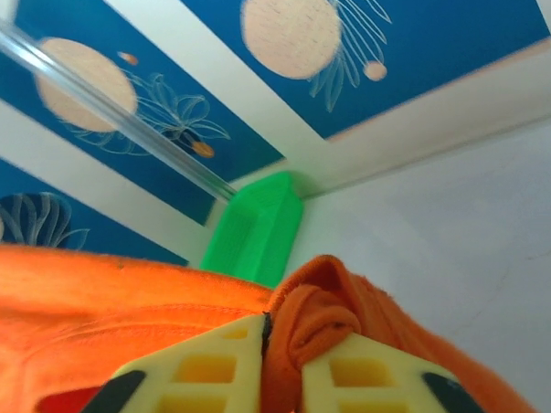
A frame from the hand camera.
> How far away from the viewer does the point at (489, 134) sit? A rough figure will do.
About 63 cm.
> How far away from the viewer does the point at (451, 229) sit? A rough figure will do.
About 59 cm.
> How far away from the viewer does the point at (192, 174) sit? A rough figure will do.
About 101 cm.
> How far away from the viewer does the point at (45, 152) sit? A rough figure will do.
About 78 cm.
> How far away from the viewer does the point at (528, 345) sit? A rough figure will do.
About 42 cm.
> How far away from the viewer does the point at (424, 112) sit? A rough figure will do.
About 65 cm.
